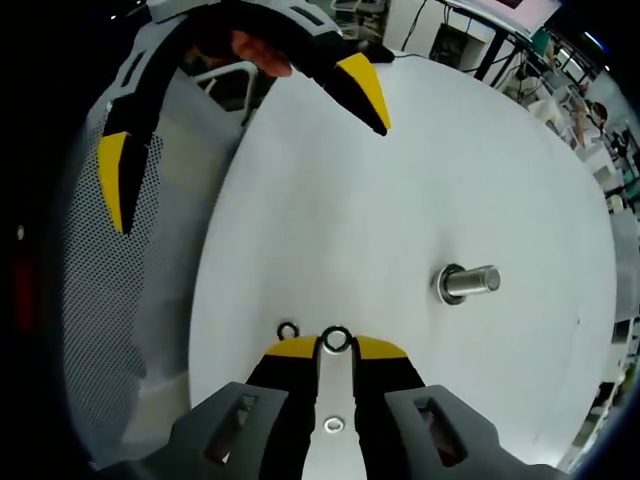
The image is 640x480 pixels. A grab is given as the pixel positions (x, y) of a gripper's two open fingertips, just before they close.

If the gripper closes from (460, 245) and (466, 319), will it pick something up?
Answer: Yes

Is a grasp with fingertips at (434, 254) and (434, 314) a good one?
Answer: No

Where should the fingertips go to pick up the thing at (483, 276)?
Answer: [[464, 254], [466, 310]]

